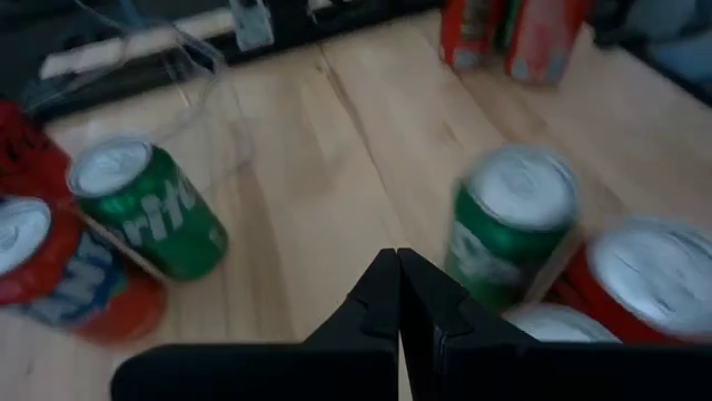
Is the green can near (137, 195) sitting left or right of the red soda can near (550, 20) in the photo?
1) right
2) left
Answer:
2) left
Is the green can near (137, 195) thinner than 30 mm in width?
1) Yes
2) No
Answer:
2) No
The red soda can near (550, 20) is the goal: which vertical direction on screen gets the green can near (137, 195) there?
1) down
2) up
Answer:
2) up
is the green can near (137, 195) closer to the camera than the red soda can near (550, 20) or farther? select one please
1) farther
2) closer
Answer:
2) closer
